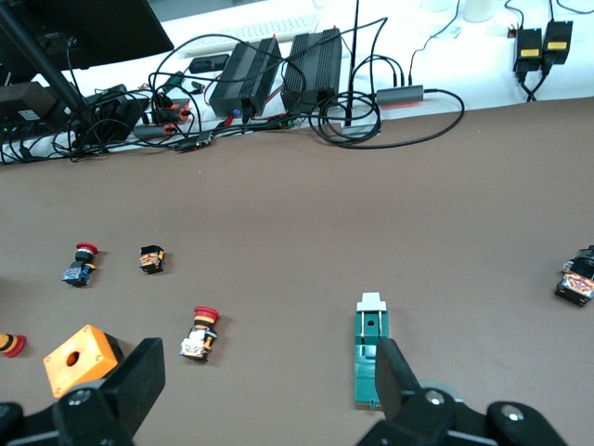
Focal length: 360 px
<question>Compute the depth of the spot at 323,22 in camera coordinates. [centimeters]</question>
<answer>103.4</answer>
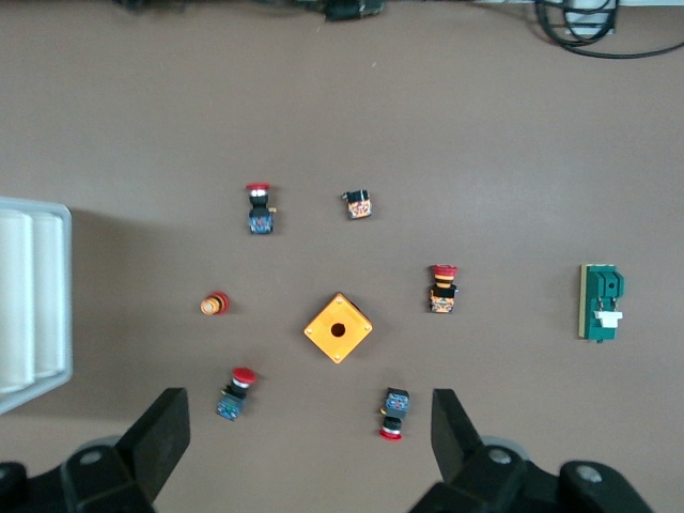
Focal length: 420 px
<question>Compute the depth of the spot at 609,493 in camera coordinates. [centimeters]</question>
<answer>9.1</answer>
